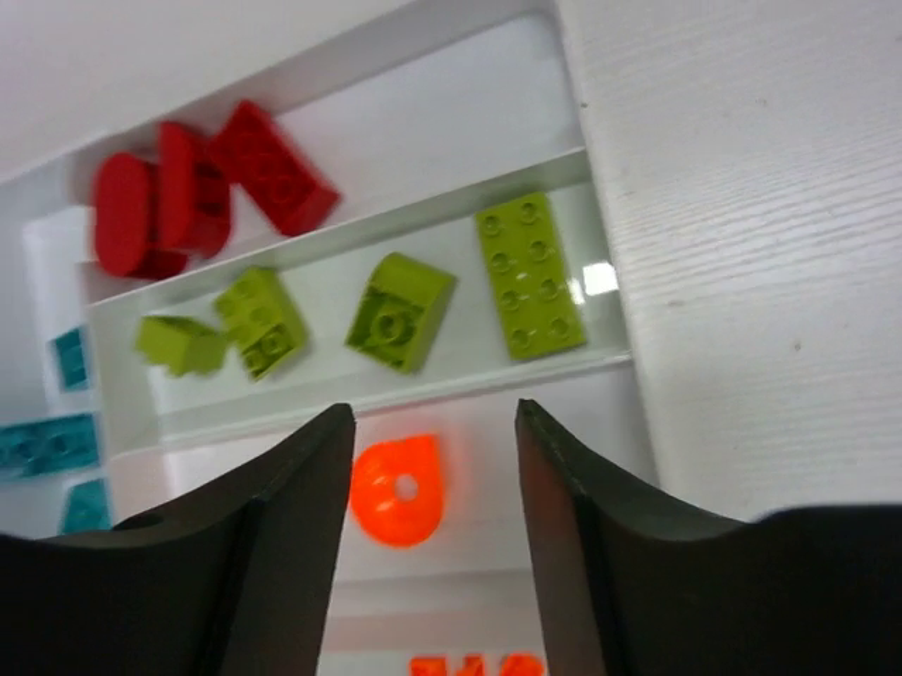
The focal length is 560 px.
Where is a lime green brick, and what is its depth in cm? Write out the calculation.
Pixel: (517, 235)
Opposite edges: (508, 202), (549, 353)
Apparent size = √((549 − 508)² + (353 − 202)²) = 156 px
True size ≈ 6.3 cm
Distance from the camera = focal length × true size / apparent size = 560 × 6.3 / 156 = 22.6 cm
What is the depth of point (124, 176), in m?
0.28
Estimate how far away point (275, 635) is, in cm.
8.4
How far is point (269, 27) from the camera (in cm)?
29.4
